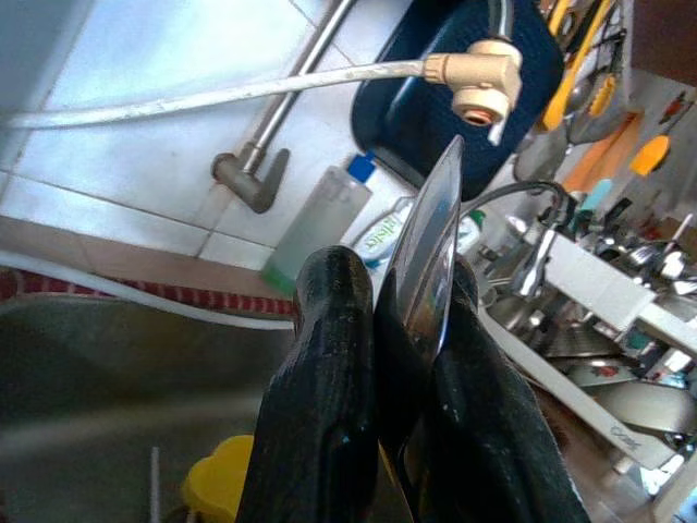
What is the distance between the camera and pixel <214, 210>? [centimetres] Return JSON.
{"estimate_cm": 46.6}

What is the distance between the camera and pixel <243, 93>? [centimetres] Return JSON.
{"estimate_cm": 35.8}

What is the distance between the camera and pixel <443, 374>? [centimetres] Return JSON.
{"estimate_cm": 6.0}

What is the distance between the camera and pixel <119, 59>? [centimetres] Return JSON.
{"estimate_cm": 32.4}

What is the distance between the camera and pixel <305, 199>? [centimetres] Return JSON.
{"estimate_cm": 55.4}

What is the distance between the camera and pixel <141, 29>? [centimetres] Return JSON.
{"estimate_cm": 32.3}

